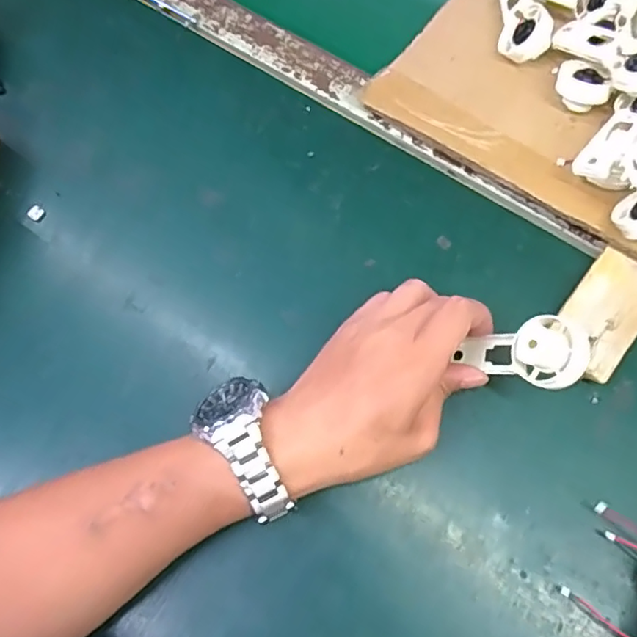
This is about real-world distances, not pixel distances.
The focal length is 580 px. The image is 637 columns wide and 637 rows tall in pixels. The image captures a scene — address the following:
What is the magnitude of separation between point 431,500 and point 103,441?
0.748 ft

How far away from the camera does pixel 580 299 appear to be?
0.39 m

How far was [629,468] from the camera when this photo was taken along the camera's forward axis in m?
0.37

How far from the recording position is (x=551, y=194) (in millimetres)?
407

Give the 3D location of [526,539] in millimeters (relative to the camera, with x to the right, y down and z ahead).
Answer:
(128, 136, 357)

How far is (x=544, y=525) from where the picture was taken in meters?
0.36

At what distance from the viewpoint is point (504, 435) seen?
14.85 inches

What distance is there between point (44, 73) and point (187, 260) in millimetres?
213

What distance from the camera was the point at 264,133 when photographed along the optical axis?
46.2cm

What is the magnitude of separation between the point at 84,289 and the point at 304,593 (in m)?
0.26

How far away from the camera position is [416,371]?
32.5 centimetres

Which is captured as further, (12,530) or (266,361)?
(266,361)

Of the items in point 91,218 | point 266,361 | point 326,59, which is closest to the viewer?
point 266,361

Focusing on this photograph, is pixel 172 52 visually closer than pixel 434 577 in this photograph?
No

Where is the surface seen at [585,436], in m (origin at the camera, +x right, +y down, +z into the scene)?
(0.173, 0.076, 0.376)

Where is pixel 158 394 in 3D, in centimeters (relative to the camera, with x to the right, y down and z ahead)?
(-11.3, 5.4, 41.0)

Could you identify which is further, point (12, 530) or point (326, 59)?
point (326, 59)

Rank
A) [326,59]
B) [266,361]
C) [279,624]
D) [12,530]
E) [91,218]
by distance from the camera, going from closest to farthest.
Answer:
[12,530]
[279,624]
[266,361]
[91,218]
[326,59]

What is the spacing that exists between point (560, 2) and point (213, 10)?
28.7 cm

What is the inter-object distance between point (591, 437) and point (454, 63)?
0.30 m

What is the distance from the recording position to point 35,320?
1.415ft

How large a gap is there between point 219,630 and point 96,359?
20.2cm

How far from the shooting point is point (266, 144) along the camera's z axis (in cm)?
45.7
